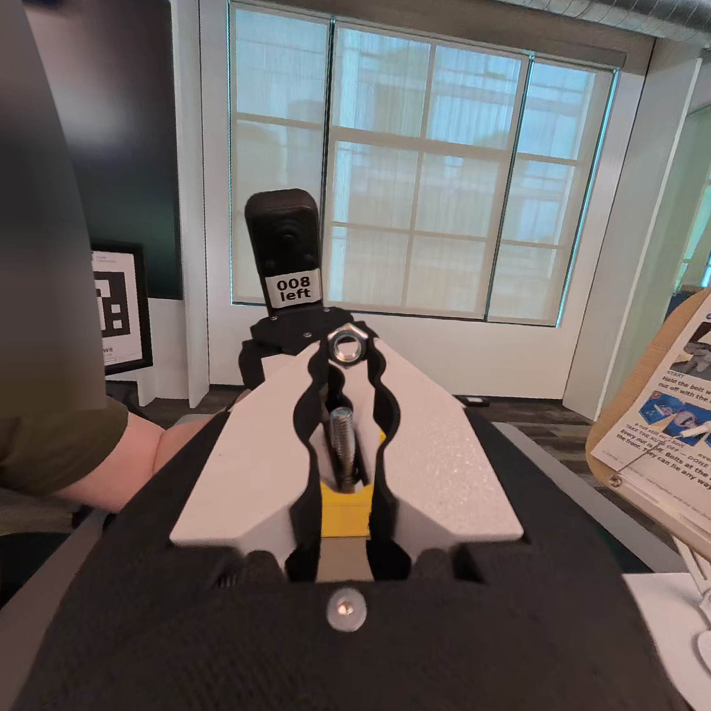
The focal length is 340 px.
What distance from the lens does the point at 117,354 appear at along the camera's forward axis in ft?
2.70

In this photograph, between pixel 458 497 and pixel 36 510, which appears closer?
pixel 458 497

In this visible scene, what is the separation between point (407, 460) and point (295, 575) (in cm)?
33.2

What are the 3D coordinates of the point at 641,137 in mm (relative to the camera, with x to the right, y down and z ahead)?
(2253, -1706, 2823)

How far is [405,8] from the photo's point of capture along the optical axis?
8.240 ft

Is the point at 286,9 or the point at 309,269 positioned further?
the point at 286,9

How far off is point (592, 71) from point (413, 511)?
13.296 ft

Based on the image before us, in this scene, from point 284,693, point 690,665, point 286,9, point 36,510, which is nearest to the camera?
point 284,693

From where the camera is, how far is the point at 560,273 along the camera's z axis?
3.19 meters

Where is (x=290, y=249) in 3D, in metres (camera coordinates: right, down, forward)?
(-0.044, -0.068, 0.227)

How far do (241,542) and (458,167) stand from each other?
131.66 inches

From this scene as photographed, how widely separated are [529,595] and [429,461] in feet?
0.10

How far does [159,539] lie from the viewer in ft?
0.20

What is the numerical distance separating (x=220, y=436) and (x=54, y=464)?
355 millimetres

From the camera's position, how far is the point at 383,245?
2.95 metres

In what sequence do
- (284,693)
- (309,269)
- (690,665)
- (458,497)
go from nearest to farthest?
(284,693) → (458,497) → (309,269) → (690,665)

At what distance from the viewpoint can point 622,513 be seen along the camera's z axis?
51.2cm

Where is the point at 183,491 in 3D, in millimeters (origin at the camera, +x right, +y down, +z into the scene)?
(-37, 29, 70)

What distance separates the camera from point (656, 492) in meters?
0.31

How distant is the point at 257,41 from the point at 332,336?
10.967 ft

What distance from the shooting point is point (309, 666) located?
0.04 metres

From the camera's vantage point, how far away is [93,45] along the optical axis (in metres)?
1.16

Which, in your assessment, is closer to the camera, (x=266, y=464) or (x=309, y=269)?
(x=266, y=464)
